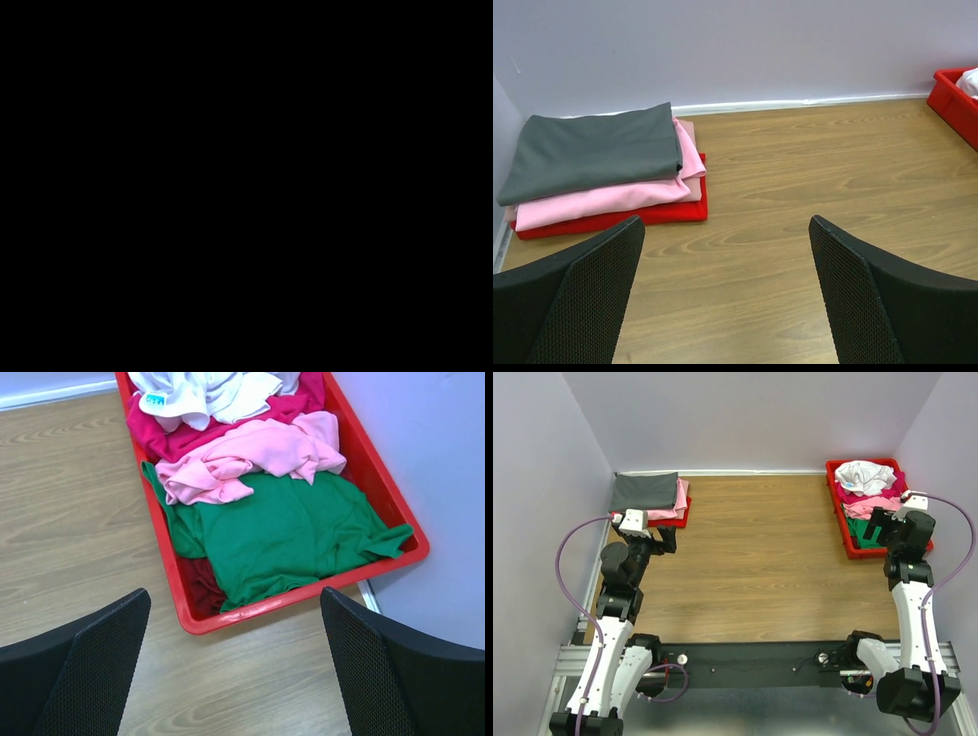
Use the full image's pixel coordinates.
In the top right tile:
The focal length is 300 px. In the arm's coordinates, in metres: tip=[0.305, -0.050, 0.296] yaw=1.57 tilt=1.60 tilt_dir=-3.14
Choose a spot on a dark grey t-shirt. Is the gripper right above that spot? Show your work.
Dark grey t-shirt: pixel (595, 148)
Where the gripper would land: (717, 352)
Error right in the picture ~ -0.201 m
Error up in the picture ~ 0.259 m
Picture right, in the arm's axes = (cos(yaw), sin(yaw)) = (cos(1.57), sin(1.57)) = (0.001, 1.000)
Picture up, in the arm's axes = (-sin(yaw), cos(yaw)) = (-1.000, 0.001)
Move = error right * picture right + error up * picture up = -0.201 * (0.001, 1.000) + 0.259 * (-1.000, 0.001) = (-0.259, -0.201) m
New position = tip + move = (0.305, -0.050) + (-0.259, -0.201) = (0.046, -0.251) m
Distance to move = sqrt((-0.259)**2 + (-0.201)**2) = 0.328 m
Lined up (within 0.02 m)? 0.328 >= 0.02, so no
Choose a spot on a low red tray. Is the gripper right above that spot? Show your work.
Low red tray: pixel (678, 213)
Where the gripper would land: (717, 352)
Error right in the picture ~ -0.067 m
Error up in the picture ~ 0.183 m
Picture right, in the arm's axes = (cos(yaw), sin(yaw)) = (cos(1.57), sin(1.57)) = (0.001, 1.000)
Picture up, in the arm's axes = (-sin(yaw), cos(yaw)) = (-1.000, 0.001)
Move = error right * picture right + error up * picture up = -0.067 * (0.001, 1.000) + 0.183 * (-1.000, 0.001) = (-0.183, -0.067) m
New position = tip + move = (0.305, -0.050) + (-0.183, -0.067) = (0.122, -0.117) m
Distance to move = sqrt((-0.183)**2 + (-0.067)**2) = 0.195 m
Lined up (within 0.02 m)? 0.195 >= 0.02, so no
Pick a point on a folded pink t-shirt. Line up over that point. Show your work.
Folded pink t-shirt: pixel (607, 199)
Where the gripper would land: (717, 352)
Error right in the picture ~ -0.160 m
Error up in the picture ~ 0.171 m
Picture right, in the arm's axes = (cos(yaw), sin(yaw)) = (cos(1.57), sin(1.57)) = (0.001, 1.000)
Picture up, in the arm's axes = (-sin(yaw), cos(yaw)) = (-1.000, 0.001)
Move = error right * picture right + error up * picture up = -0.160 * (0.001, 1.000) + 0.171 * (-1.000, 0.001) = (-0.171, -0.160) m
New position = tip + move = (0.305, -0.050) + (-0.171, -0.160) = (0.134, -0.210) m
Distance to move = sqrt((-0.171)**2 + (-0.160)**2) = 0.234 m
Already lined up (within 0.02 m)? 0.234 >= 0.02, so no
